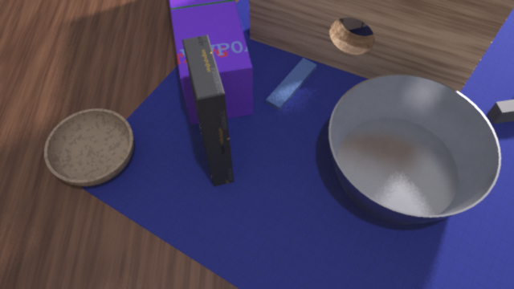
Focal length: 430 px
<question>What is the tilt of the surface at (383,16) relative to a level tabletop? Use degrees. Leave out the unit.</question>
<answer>90</answer>
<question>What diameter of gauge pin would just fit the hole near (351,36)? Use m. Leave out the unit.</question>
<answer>0.04</answer>
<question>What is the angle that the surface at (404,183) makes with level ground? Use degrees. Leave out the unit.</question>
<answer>0</answer>
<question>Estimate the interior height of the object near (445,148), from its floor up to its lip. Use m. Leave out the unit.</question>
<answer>0.04</answer>
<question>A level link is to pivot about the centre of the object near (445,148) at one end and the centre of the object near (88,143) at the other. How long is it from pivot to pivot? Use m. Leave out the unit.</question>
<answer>0.25</answer>
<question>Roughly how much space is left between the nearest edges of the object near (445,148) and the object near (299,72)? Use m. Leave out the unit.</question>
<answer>0.06</answer>
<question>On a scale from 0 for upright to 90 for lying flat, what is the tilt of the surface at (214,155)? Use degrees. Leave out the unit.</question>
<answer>0</answer>
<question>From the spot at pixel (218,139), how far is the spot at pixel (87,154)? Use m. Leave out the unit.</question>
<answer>0.13</answer>
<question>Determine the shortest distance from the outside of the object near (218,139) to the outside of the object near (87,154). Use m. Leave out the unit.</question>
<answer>0.05</answer>
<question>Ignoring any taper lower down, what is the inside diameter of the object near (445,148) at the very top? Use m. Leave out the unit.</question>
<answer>0.12</answer>
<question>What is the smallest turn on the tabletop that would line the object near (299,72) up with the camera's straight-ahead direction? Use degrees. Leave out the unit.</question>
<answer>36</answer>
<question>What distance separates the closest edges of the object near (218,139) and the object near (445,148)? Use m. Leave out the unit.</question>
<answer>0.07</answer>
